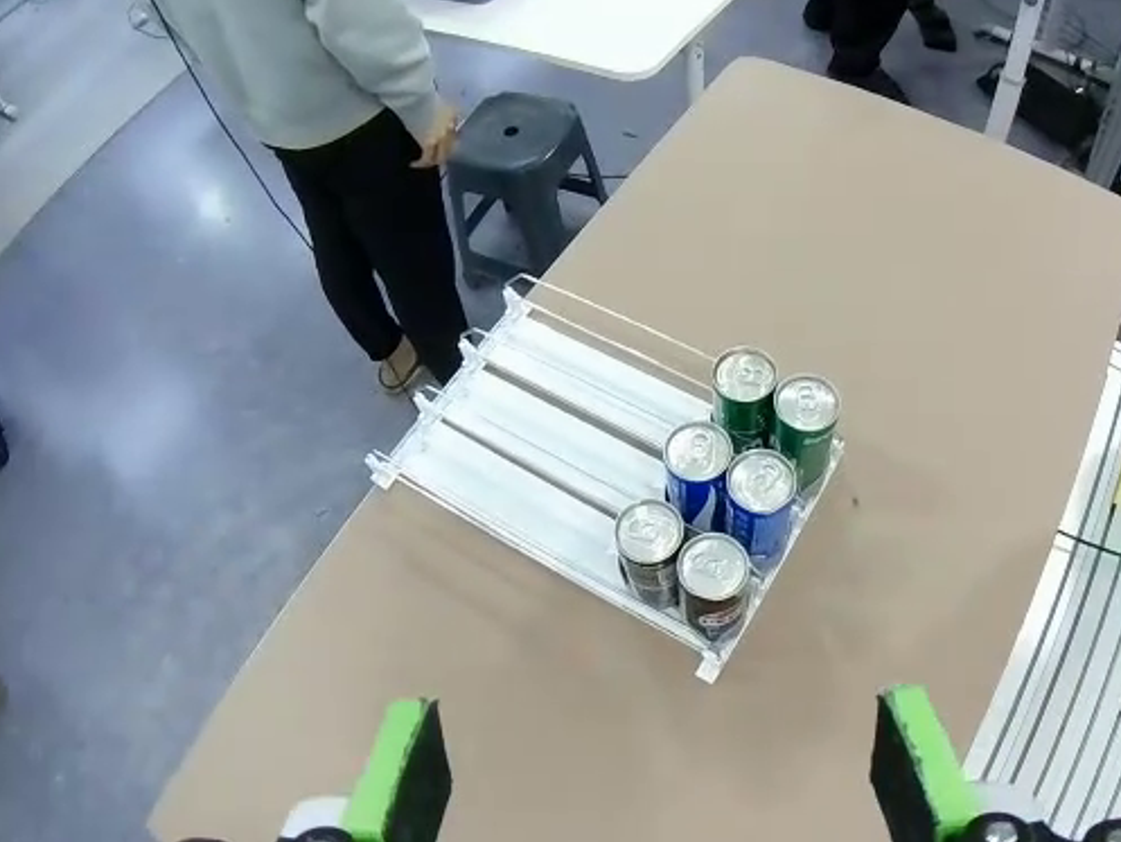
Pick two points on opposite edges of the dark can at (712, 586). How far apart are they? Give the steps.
Actual span ~ 5.0 cm
Opposite edges: (680, 586), (749, 586)
Apparent span = 749 - 680 = 69 px
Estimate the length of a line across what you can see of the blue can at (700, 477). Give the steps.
Actual span ~ 4.1 cm
Opposite edges: (668, 477), (725, 477)
Apparent span = 725 - 668 = 57 px
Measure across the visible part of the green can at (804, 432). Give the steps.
Actual span ~ 4.6 cm
Opposite edges: (774, 432), (833, 432)
Apparent span = 833 - 774 = 59 px
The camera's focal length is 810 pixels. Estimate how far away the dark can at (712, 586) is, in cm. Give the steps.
Depth = focal length * actual span / apparent span = 810 * 5.0 / 69 = 58.7 cm
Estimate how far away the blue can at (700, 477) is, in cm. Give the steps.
Depth = focal length * actual span / apparent span = 810 * 4.1 / 57 = 58.3 cm
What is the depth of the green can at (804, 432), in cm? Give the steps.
Depth = focal length * actual span / apparent span = 810 * 4.6 / 59 = 63.2 cm
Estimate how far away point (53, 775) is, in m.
1.431
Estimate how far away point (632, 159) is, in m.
2.276
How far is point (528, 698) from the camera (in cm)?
65.8
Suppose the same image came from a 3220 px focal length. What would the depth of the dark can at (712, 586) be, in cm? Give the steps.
Depth = focal length * actual span / apparent span = 3220 * 5.0 / 69 = 233.3 cm
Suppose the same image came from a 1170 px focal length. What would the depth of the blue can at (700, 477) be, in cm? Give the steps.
Depth = focal length * actual span / apparent span = 1170 * 4.1 / 57 = 84.2 cm
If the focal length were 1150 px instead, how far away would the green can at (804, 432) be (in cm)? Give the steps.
Depth = focal length * actual span / apparent span = 1150 * 4.6 / 59 = 89.7 cm
